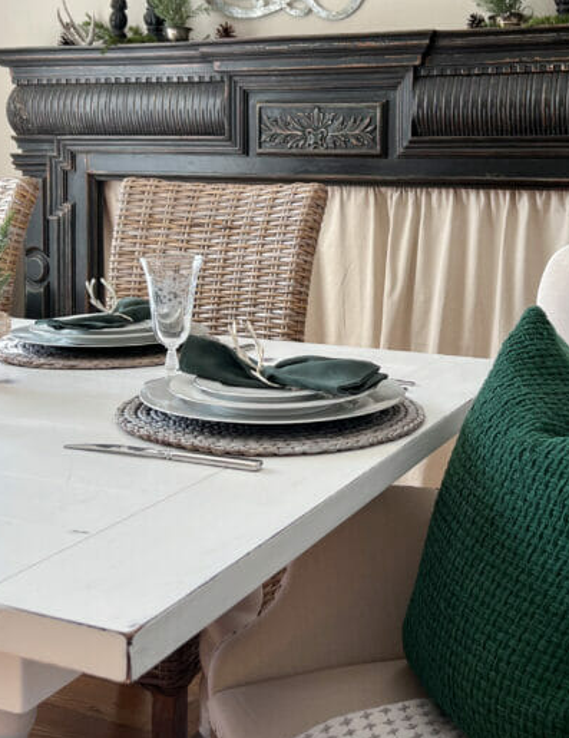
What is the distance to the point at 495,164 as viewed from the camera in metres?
2.70

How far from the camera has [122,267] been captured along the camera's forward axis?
6.57 feet

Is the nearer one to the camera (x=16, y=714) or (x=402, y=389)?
(x=16, y=714)

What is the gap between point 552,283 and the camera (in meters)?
1.29

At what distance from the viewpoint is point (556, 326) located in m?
1.27

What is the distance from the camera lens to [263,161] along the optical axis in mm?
3025

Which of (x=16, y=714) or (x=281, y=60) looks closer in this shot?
(x=16, y=714)

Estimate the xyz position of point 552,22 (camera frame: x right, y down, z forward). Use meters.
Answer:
(0.72, -0.94, 2.56)

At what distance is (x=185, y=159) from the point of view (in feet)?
10.4

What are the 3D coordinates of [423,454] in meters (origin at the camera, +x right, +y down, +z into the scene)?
(0.16, 0.10, 1.09)

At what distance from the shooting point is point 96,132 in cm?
331

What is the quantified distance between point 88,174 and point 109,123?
0.21m

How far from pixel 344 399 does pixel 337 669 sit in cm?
30

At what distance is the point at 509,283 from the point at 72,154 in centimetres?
158

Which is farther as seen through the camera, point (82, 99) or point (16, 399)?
point (82, 99)

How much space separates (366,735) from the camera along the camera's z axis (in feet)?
3.11

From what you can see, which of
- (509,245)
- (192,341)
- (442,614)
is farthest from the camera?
(509,245)

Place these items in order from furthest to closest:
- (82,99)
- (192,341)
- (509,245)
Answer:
(82,99) → (509,245) → (192,341)

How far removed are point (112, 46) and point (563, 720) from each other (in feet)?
9.42

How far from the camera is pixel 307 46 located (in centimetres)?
283

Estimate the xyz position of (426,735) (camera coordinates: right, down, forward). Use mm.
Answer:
(135, 347, 942)

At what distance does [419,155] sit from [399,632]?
1895 millimetres

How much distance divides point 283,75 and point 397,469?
2.15 meters
